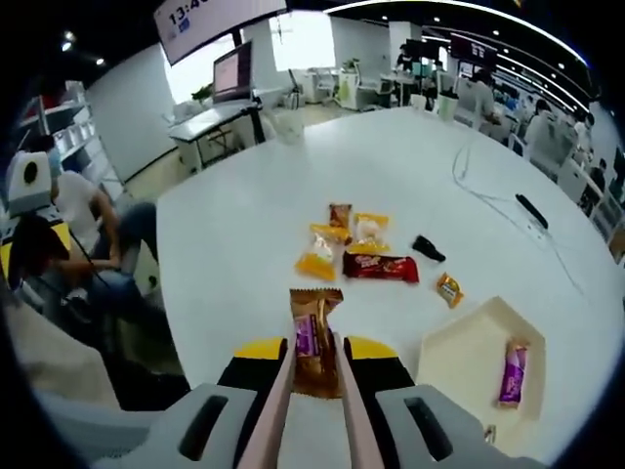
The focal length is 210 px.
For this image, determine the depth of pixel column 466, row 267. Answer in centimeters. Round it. 23
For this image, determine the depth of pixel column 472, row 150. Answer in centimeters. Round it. 47
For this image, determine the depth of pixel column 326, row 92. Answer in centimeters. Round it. 355
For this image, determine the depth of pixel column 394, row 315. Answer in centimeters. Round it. 21
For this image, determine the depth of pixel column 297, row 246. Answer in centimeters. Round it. 29
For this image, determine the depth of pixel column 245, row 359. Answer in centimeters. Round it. 8
